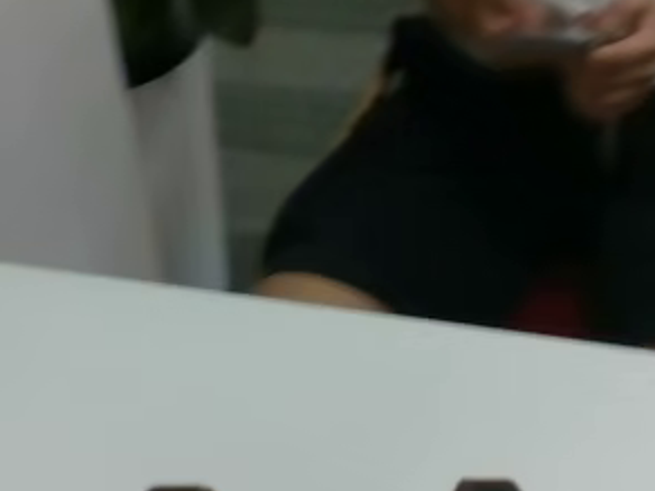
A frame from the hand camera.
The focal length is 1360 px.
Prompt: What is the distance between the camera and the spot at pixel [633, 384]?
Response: Approximately 64.4 centimeters.

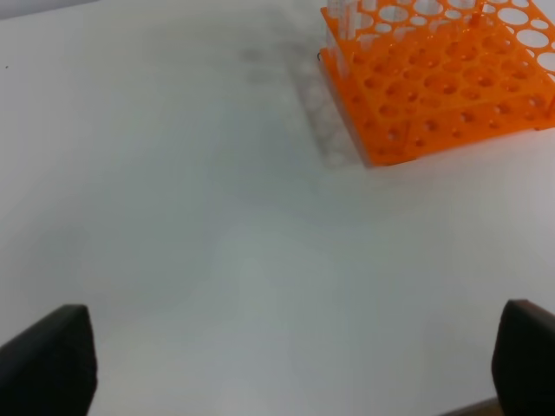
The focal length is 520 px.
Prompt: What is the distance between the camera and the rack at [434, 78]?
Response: Approximately 42.4 centimeters.

